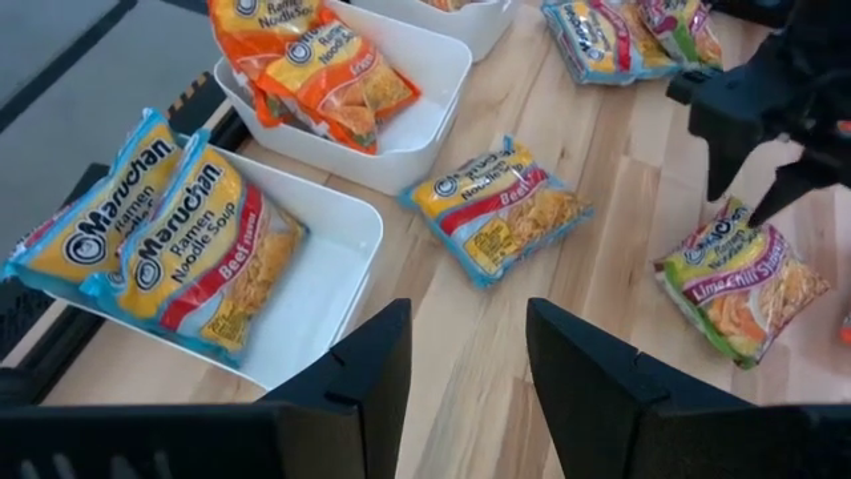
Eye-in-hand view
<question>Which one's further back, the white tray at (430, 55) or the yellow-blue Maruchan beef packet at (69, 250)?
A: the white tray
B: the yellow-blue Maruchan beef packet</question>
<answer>A</answer>
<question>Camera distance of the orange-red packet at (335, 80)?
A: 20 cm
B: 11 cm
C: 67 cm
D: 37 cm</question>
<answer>D</answer>
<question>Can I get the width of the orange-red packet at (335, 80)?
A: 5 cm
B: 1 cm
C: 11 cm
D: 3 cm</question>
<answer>C</answer>
